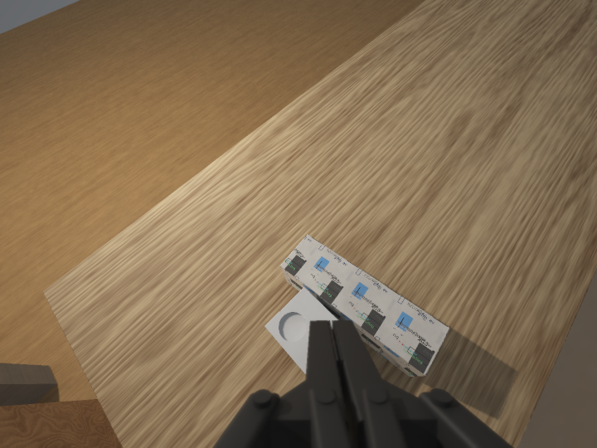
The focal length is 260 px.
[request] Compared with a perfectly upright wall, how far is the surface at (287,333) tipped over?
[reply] approx. 89°
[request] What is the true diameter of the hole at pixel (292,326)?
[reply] approx. 34 millimeters
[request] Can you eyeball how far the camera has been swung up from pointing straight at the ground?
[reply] approx. 31°
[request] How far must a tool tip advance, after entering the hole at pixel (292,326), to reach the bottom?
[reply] approx. 4 millimeters
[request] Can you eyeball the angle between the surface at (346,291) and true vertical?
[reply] approx. 90°
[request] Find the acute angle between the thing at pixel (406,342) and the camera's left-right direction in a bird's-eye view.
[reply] approx. 39°
